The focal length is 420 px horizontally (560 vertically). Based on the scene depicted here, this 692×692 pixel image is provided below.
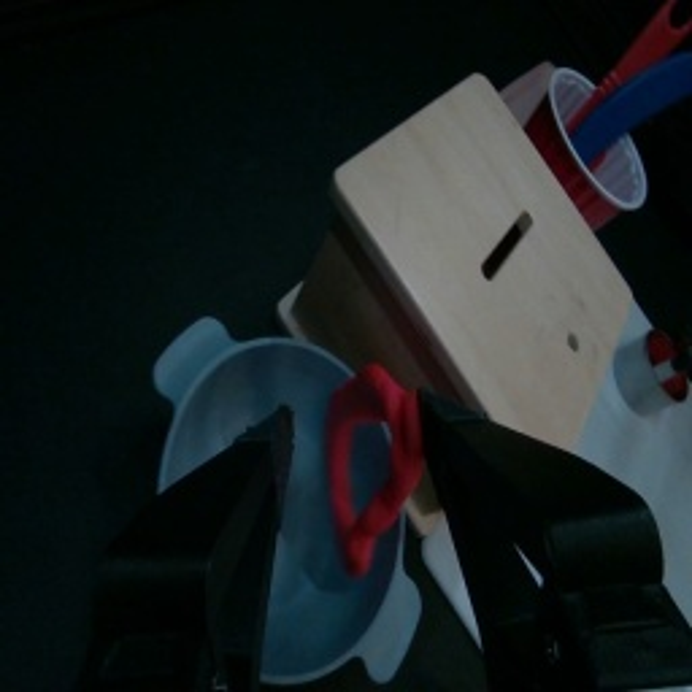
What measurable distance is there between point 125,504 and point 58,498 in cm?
3.4

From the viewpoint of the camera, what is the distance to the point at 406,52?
486 mm

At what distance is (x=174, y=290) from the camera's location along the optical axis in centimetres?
29.4

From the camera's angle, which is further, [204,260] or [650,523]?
[204,260]

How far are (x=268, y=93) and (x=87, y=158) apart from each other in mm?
161

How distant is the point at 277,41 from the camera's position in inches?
16.21

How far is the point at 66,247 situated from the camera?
0.900 feet

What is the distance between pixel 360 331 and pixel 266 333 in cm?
8.2

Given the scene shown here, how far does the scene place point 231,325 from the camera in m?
0.302

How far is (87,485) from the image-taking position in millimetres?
239

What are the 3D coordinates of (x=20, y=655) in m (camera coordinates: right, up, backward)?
(-0.161, -0.115, -0.207)

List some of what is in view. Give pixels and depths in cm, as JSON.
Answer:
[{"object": "blue-grey bowl", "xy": [244, 393], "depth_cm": 25.8}]

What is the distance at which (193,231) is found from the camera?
1.029 feet

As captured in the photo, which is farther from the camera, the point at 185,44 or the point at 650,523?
the point at 185,44

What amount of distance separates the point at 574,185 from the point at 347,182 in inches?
8.61

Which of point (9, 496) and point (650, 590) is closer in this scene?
point (650, 590)

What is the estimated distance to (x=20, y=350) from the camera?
0.808ft

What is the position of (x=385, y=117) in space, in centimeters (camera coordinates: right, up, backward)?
(4.0, 17.7, -43.3)
